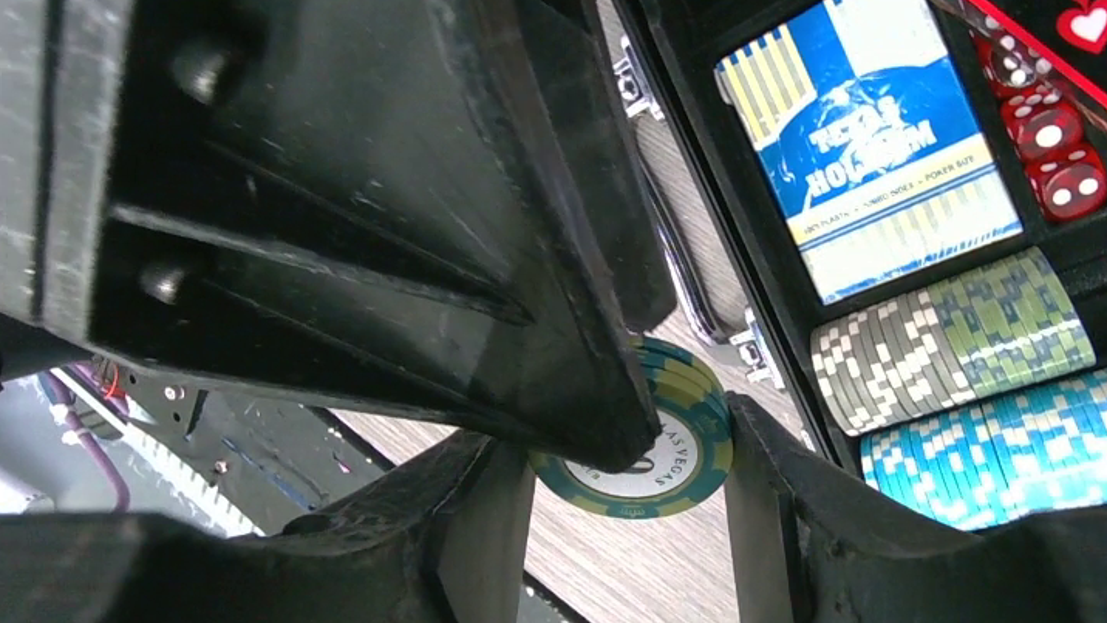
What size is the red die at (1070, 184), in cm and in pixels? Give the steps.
Physical size ≈ 2.0 cm
Edge pixels: (1059, 155), (1083, 215)
Size in the image = √((1083 − 1059)² + (215 − 155)²) = 65 px
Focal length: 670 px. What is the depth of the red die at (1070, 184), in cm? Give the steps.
Depth = focal length × physical size ÷ size in the image = 670 × 2.0 ÷ 65 = 20.6 cm
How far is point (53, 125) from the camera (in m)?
0.066
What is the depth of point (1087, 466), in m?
0.196
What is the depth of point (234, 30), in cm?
6.9
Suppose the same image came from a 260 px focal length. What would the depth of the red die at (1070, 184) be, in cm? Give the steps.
Depth = focal length × physical size ÷ size in the image = 260 × 2.0 ÷ 65 = 8.0 cm
